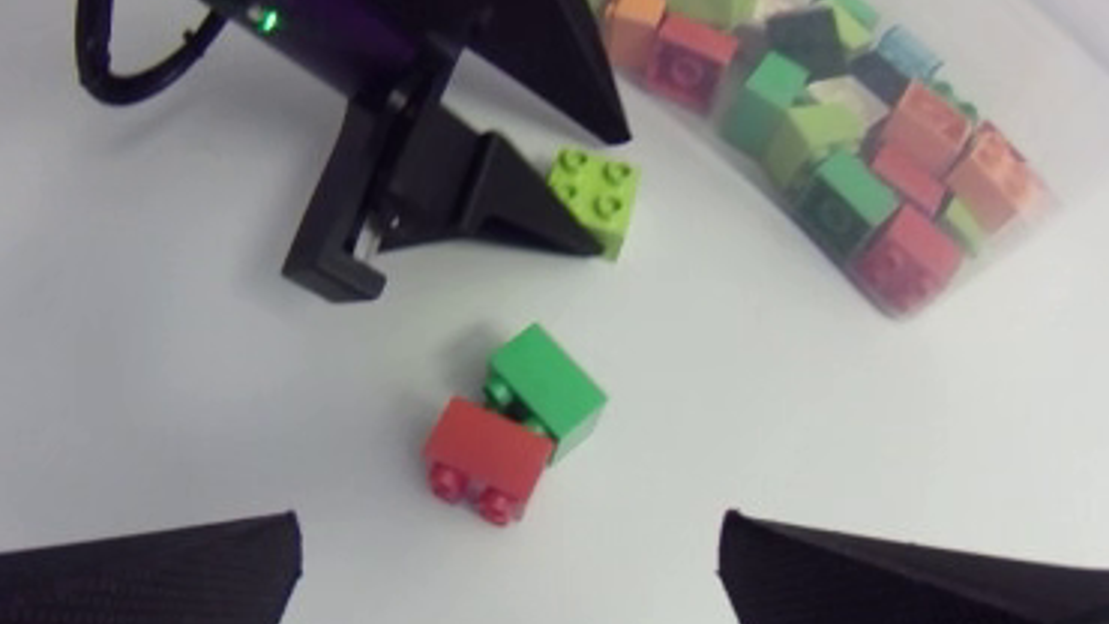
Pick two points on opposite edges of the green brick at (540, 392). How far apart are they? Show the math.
Real size ~ 3.6 cm
Edges: (496, 348), (585, 437)
Size in the image = sqrt((585 - 496)**2 + (437 - 348)**2) = 126 px
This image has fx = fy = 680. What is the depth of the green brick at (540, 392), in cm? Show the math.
Depth = focal length * real size / size in the image = 680 * 3.6 / 126 = 19.4 cm
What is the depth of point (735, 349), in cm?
23.5
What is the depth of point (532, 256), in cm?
24.6
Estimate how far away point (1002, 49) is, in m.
0.133
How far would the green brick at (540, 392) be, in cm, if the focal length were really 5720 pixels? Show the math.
Depth = focal length * real size / size in the image = 5720 * 3.6 / 126 = 163.4 cm
